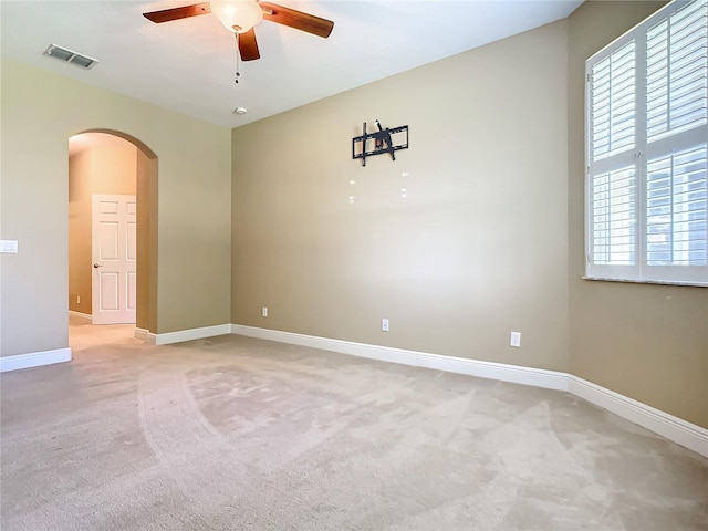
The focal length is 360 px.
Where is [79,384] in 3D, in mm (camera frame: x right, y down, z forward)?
(-2250, 973, 2979)

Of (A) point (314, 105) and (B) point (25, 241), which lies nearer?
(B) point (25, 241)

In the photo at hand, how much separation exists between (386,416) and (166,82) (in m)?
3.87

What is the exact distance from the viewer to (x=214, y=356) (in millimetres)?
3857

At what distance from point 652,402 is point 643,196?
124 centimetres

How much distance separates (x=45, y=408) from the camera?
247cm

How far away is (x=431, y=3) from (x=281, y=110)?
2.43 metres

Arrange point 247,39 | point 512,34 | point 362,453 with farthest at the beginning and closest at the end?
point 512,34 > point 247,39 > point 362,453

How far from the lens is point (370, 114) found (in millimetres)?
3852

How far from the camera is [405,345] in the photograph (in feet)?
11.8

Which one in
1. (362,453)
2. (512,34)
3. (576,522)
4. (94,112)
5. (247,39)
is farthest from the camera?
(94,112)

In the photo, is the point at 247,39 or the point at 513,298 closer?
the point at 247,39

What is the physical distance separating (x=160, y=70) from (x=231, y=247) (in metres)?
2.37

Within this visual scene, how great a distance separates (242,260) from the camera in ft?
16.8

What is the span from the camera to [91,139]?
5.91 meters

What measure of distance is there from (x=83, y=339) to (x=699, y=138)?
6318 mm

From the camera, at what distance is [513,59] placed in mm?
3014

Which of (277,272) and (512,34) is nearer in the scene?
(512,34)

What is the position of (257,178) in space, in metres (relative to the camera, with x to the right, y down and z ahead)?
(-1.31, -1.17, 4.91)

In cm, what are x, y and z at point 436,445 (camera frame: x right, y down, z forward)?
(45, 98, 197)

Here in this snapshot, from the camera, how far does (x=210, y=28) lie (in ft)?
9.41

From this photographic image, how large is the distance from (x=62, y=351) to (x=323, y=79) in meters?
3.84

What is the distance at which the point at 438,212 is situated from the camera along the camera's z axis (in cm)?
341
